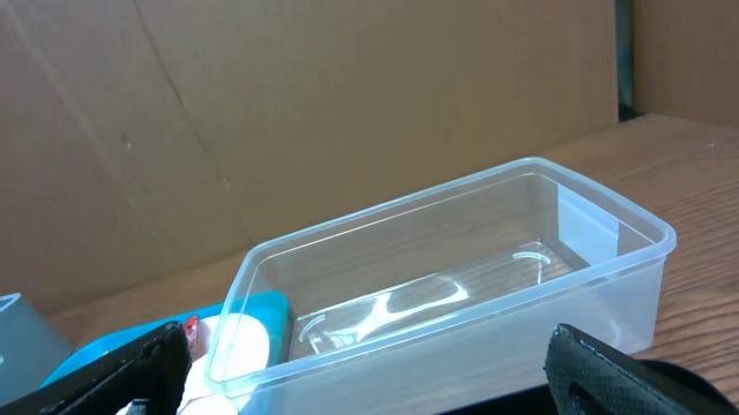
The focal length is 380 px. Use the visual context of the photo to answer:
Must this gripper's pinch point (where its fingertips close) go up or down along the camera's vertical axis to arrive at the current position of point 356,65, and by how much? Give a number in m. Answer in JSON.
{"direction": "up", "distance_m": 0.246}

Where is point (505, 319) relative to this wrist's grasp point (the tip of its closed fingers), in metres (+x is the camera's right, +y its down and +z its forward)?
(0.088, 0.037, 0.141)

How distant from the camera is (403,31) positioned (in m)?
0.553

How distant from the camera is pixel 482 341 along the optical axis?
0.792ft

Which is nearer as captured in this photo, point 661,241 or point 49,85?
point 661,241

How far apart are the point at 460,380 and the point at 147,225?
1.817 ft

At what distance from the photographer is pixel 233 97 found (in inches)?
21.75

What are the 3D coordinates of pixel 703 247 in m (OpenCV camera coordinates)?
(0.310, 0.038, 0.341)

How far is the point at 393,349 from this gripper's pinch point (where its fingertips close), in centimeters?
15.1

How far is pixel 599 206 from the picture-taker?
0.992 feet

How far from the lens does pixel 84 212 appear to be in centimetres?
58.4

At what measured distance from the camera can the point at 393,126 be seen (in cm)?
60.3

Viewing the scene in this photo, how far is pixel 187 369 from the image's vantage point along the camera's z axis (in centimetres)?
9.6

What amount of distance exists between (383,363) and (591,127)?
0.613 m

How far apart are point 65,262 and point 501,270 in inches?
26.48

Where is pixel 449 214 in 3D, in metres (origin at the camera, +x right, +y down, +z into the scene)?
(0.090, 0.010, 0.402)

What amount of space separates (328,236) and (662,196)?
38.6 cm

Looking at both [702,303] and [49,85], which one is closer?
[702,303]

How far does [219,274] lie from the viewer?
0.592 metres

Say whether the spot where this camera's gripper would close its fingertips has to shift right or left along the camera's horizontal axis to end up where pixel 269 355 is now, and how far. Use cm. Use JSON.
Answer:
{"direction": "left", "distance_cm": 8.6}

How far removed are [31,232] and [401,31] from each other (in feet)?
2.139

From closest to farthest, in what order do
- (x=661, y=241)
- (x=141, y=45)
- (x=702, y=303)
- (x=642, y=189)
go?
(x=661, y=241) → (x=702, y=303) → (x=642, y=189) → (x=141, y=45)

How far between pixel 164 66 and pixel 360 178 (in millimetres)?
331

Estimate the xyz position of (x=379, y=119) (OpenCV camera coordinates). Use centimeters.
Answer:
(2.1, -13.8, 59.6)

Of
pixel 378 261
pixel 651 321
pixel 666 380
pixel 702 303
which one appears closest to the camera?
pixel 666 380

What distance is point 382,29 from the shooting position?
54.8cm

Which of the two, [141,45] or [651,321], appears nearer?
[651,321]
